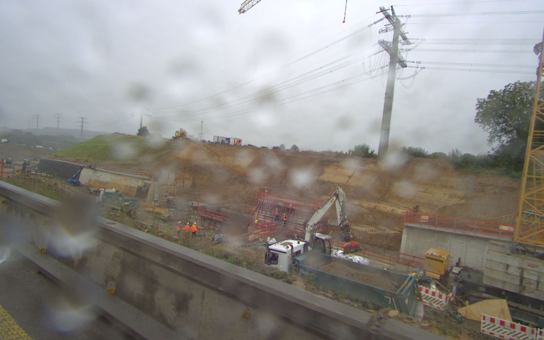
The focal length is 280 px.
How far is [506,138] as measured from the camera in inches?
1684

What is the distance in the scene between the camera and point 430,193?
47105 millimetres

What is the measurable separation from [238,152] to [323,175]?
26880 millimetres

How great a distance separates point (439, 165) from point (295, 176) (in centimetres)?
2887

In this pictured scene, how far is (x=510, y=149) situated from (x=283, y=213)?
117 feet

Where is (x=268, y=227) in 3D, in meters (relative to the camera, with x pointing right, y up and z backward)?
(-0.68, -6.27, -36.55)

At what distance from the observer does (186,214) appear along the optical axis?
4789cm

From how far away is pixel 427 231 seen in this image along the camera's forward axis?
2900cm

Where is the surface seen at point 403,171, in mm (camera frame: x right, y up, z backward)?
(26457, 1136, -57013)

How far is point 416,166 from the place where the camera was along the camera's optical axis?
5555cm

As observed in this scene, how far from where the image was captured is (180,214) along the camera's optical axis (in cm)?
4960

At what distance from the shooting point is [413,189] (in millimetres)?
50817

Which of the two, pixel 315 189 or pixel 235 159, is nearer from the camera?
pixel 315 189

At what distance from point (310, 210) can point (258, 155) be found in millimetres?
40200

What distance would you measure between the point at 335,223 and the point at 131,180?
4885 centimetres

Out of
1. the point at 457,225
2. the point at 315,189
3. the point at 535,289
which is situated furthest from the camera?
the point at 315,189

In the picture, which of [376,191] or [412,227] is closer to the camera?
[412,227]

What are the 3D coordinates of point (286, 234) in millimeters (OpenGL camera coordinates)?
(1731, -7187, -36795)

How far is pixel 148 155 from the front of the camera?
3074 inches

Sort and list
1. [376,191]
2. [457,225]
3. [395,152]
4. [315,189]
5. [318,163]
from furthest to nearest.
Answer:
[395,152] → [318,163] → [315,189] → [376,191] → [457,225]

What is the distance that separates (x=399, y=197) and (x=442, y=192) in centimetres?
759

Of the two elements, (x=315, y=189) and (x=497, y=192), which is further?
(x=315, y=189)

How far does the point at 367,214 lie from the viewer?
4577cm
